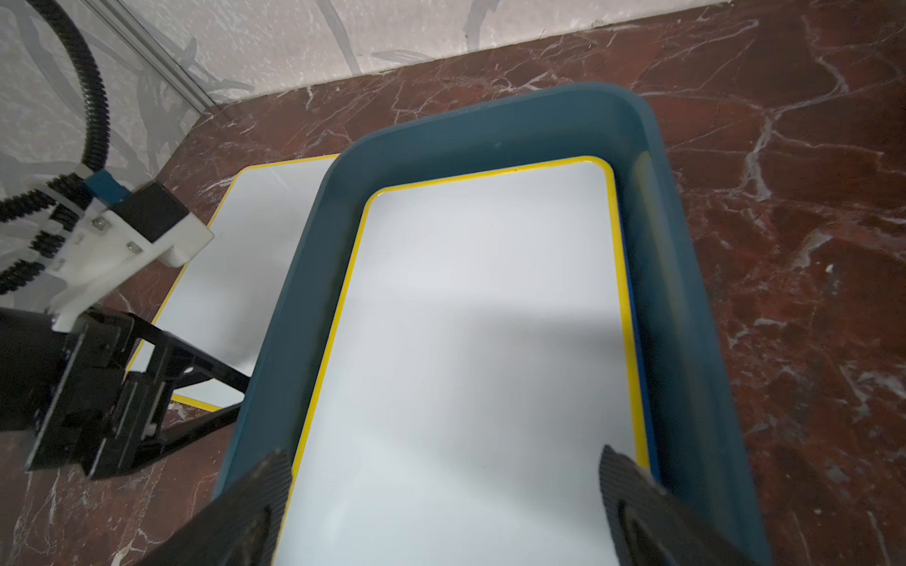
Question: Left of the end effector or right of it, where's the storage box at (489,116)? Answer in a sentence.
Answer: The storage box at (489,116) is positioned to the gripper's right.

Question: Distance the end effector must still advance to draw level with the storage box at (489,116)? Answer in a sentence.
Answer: Depth-wise, along the approach, the storage box at (489,116) lies in front of the fingers by 21.7cm.

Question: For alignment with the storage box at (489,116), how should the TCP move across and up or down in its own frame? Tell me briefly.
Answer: You'd move 3.5cm to the right and 8.7cm up.

